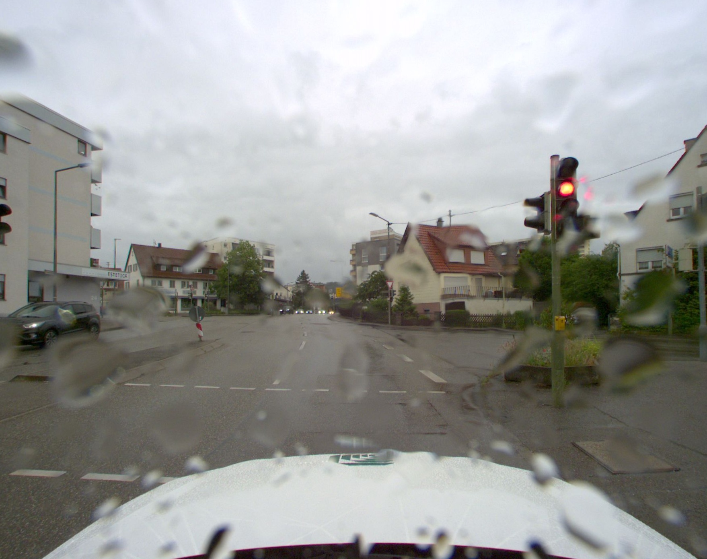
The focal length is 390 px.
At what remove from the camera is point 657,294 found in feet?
66.0

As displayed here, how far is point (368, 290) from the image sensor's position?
42.2m

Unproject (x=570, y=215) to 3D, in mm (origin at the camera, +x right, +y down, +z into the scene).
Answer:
(2962, -844, 5373)

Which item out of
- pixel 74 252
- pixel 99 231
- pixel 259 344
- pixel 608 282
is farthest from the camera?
pixel 99 231

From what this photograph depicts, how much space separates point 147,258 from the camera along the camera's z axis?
239 feet

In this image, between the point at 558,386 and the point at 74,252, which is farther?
the point at 74,252

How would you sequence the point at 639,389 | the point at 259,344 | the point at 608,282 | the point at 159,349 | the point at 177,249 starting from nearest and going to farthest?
the point at 639,389 < the point at 159,349 < the point at 259,344 < the point at 608,282 < the point at 177,249

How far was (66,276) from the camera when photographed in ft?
97.0

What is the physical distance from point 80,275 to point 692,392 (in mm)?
34530

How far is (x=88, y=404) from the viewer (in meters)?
5.89

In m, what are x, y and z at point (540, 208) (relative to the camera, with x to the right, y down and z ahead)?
(2.79, -1.04, 5.90)

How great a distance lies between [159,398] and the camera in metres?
6.31

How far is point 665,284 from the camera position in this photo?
1949cm

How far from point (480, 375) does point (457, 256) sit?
28.1 meters

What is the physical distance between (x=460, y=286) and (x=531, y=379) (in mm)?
27378

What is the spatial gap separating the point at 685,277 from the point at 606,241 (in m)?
10.9

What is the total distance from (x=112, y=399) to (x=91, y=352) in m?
7.66

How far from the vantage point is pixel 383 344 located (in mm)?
15122

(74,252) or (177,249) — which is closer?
(74,252)

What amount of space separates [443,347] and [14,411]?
11.7 metres

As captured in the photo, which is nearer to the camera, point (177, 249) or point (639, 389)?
point (639, 389)

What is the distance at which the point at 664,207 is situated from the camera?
2247cm

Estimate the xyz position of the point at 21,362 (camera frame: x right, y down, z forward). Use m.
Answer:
(-8.90, 2.20, 10.34)
